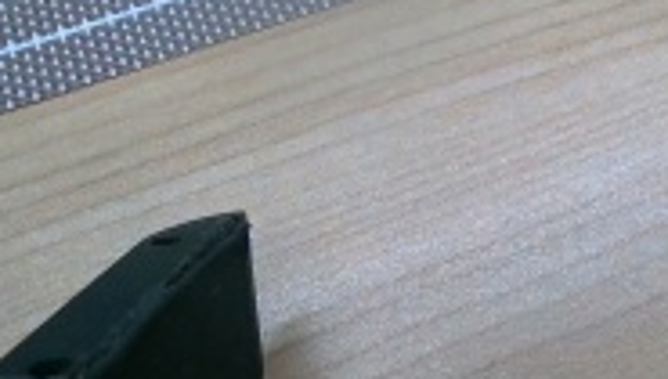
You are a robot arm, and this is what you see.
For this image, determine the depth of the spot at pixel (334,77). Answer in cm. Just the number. 12.6
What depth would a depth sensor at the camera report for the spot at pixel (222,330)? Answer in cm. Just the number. 8.4
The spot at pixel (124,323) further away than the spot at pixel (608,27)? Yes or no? no
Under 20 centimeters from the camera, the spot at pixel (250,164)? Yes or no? yes
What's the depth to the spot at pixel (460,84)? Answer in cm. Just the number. 12.2
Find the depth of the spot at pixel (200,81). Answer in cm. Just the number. 13.0
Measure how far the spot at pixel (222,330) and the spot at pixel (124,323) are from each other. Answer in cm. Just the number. 1.4
